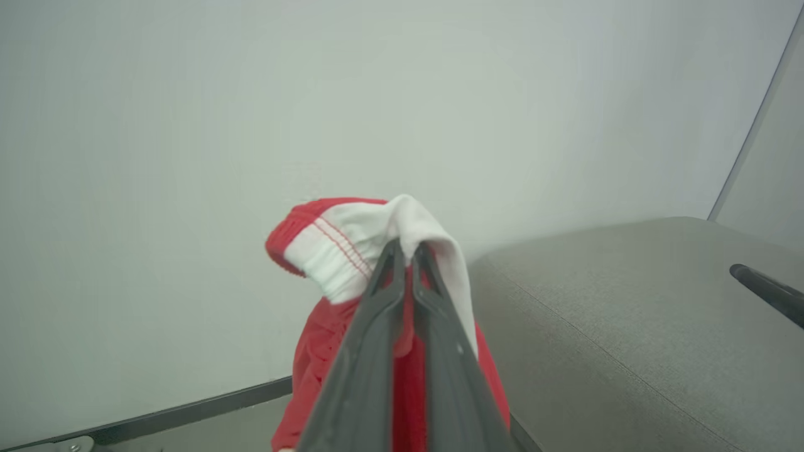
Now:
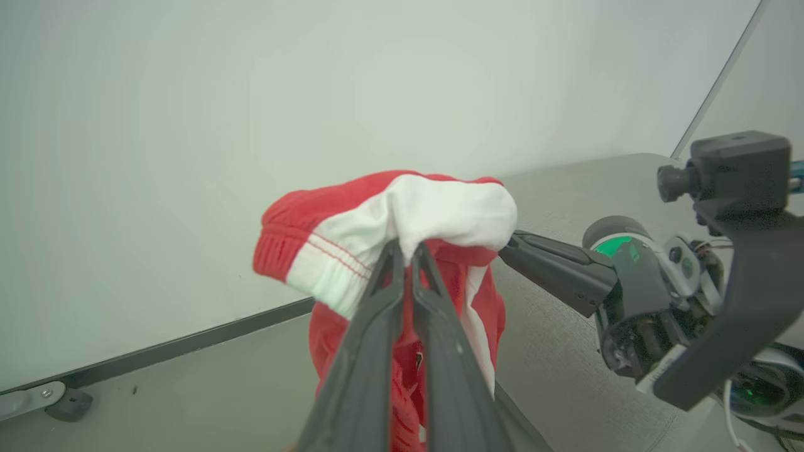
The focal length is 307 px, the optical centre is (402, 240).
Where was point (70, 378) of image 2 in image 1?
[100, 434]
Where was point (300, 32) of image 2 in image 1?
[359, 108]
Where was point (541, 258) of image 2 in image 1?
moved
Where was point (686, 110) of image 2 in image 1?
[717, 172]
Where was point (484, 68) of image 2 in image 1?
[519, 136]
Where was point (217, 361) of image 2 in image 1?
[246, 425]
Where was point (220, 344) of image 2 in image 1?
[251, 407]
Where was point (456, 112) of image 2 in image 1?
[493, 176]
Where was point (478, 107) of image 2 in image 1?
[514, 171]
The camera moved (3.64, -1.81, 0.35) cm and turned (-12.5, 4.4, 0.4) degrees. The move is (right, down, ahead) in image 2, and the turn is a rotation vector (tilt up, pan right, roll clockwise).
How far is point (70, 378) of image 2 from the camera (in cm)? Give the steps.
Same point in image 1: (100, 434)
Lens distortion: too large to triangulate
Depth by eye ≈ 52.3 cm
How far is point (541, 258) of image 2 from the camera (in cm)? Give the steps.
Same point in image 1: it moved, so can't triangulate
Depth by eye ≈ 20.4 cm
